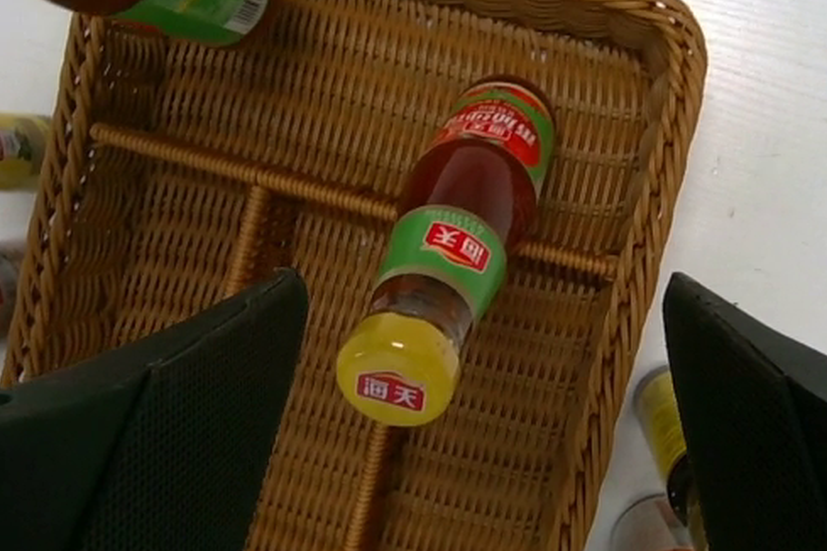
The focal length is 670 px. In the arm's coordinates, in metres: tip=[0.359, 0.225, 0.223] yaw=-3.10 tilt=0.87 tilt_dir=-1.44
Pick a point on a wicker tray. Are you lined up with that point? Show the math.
Wicker tray: pixel (203, 168)
Where the gripper would land, going straight down: (522, 248)
Gap right in the image ≈ -0.155 m
Gap up in the image ≈ 0.030 m
Image right, in the arm's axes = (cos(yaw), sin(yaw)) = (cos(-3.10), sin(-3.10)) = (-0.999, -0.042)
Image up, in the arm's axes = (-sin(yaw), cos(yaw)) = (0.042, -0.999)
Move = gap right × image right + gap up × image up = -0.155 × (-0.999, -0.042) + 0.030 × (0.042, -0.999) = (0.156, -0.023) m
Goal = tip + move = (0.359, 0.225) + (0.156, -0.023) = (0.515, 0.202) m
Distance to move = √(0.156² + (-0.023)²) = 0.158 m
Lined up (within 0.02 m)? 0.158 ≥ 0.02, so no
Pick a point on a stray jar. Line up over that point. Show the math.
Stray jar: pixel (467, 210)
Where the gripper would land, going straight down: (522, 248)
Gap right in the image ≈ -0.016 m
Gap up in the image ≈ 0.015 m
Image right, in the arm's axes = (cos(yaw), sin(yaw)) = (cos(-3.10), sin(-3.10)) = (-0.999, -0.042)
Image up, in the arm's axes = (-sin(yaw), cos(yaw)) = (0.042, -0.999)
Move = gap right × image right + gap up × image up = -0.016 × (-0.999, -0.042) + 0.015 × (0.042, -0.999) = (0.017, -0.014) m
Goal = tip + move = (0.359, 0.225) + (0.017, -0.014) = (0.376, 0.211) m
Distance to move = √(0.017² + (-0.014)²) = 0.022 m
Lined up to begin with (within 0.02 m)? 0.022 ≥ 0.02, so no
